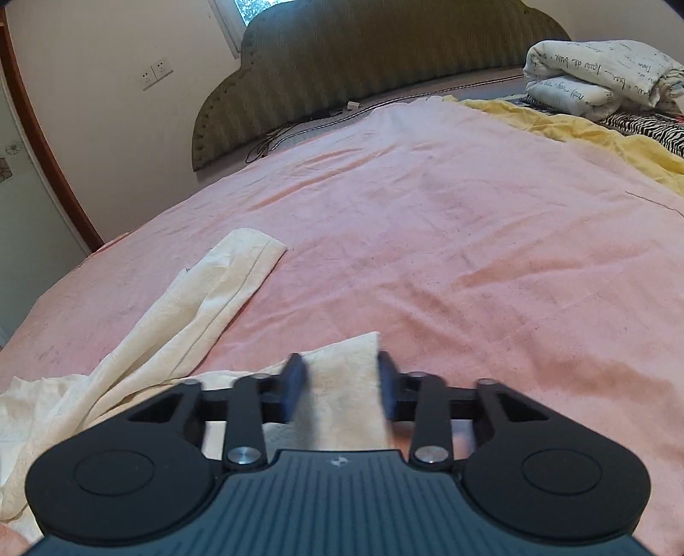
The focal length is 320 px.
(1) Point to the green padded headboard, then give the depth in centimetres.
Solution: (364, 56), 108 cm
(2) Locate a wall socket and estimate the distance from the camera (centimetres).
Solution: (156, 73), 102 cm
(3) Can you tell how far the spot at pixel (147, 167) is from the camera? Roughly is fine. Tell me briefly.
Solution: 126 cm or so.
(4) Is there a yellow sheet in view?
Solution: yes
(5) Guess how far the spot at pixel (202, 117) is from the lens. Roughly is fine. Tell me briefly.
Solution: The depth is 115 cm.
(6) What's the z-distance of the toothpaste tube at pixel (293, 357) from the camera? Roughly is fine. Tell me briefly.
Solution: I don't see a toothpaste tube.
